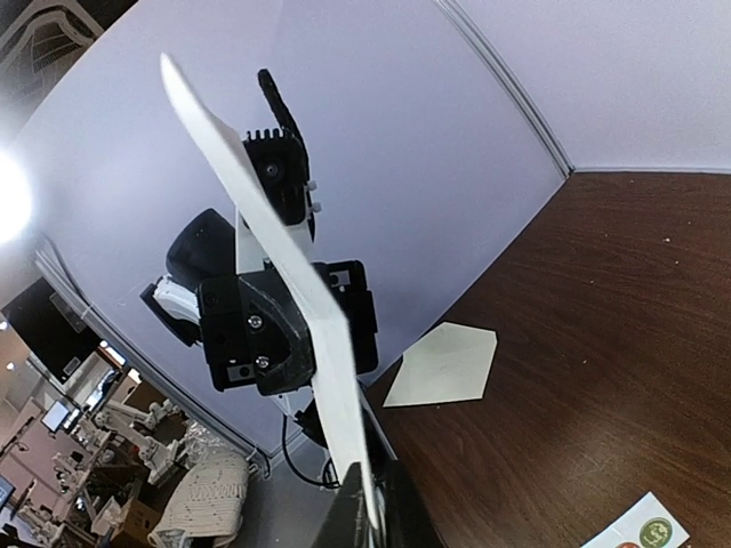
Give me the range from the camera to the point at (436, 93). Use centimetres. 76.7
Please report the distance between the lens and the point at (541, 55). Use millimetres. 659
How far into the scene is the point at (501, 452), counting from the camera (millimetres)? 441
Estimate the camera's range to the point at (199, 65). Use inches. 24.8
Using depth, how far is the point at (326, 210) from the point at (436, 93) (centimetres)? 35.1
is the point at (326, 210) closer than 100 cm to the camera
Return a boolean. true
